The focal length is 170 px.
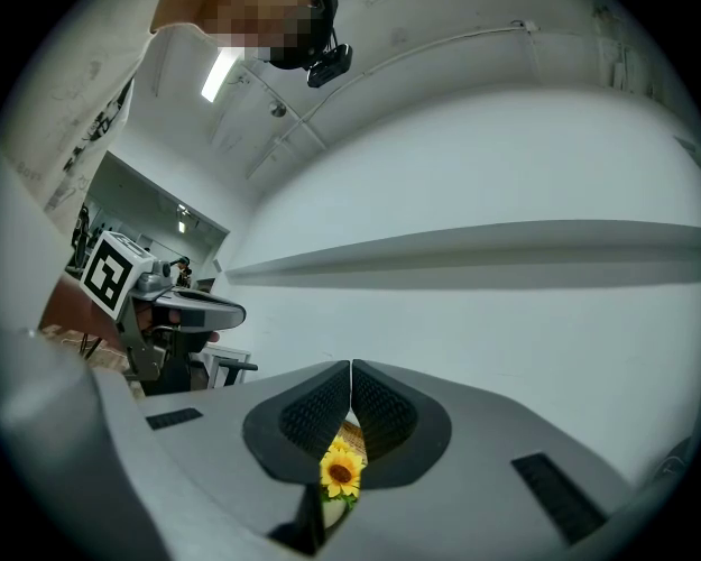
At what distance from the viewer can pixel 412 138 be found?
0.89 meters

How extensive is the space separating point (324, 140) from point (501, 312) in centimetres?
243.4

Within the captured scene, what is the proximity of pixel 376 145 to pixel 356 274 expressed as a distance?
1061 mm

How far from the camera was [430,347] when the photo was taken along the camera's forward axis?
1.847ft

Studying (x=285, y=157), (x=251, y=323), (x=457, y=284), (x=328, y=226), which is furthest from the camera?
(x=285, y=157)

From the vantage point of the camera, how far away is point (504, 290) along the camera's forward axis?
0.48 meters

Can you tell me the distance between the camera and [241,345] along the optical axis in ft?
4.50

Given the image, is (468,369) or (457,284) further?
(457,284)

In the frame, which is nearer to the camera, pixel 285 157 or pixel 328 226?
pixel 328 226

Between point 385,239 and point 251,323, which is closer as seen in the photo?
point 385,239

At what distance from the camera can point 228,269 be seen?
211.0 centimetres

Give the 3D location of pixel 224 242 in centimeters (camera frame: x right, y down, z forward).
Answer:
(-199.1, -58.6, 230.8)

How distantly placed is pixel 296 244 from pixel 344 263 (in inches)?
15.03

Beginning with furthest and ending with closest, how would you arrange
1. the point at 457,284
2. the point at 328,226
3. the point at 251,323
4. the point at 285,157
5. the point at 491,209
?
the point at 285,157, the point at 251,323, the point at 328,226, the point at 457,284, the point at 491,209

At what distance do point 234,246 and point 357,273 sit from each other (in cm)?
247.0

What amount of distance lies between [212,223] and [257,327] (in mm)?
2183

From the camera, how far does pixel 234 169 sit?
236.4 centimetres

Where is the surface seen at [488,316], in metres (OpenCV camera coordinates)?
(0.474, 0.128, 0.484)

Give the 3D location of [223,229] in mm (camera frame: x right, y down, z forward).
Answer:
(-2080, -827, 2352)

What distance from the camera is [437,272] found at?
656mm

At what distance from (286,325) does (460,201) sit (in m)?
1.17

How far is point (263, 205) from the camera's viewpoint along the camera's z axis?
2388mm

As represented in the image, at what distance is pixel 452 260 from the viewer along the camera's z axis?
63.4cm
